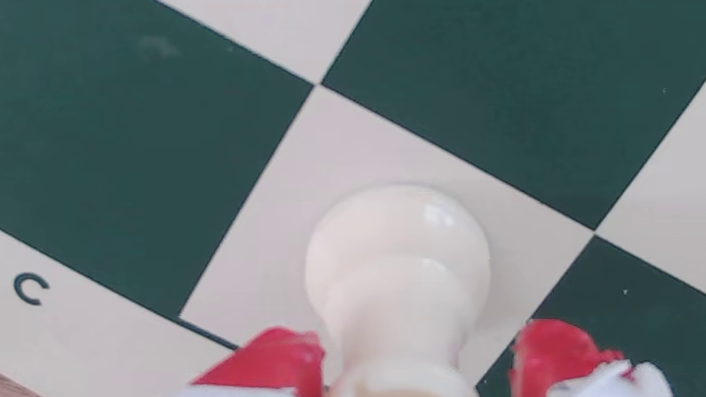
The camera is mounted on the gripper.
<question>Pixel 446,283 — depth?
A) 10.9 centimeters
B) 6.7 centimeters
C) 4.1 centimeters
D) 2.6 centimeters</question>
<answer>A</answer>
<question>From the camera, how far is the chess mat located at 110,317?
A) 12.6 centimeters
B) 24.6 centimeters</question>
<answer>A</answer>
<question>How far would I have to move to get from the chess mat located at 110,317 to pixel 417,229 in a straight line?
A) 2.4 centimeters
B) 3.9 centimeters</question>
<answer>B</answer>
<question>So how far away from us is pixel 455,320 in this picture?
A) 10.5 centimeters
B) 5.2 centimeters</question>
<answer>A</answer>
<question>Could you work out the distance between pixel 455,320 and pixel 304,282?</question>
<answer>2.0 centimeters</answer>
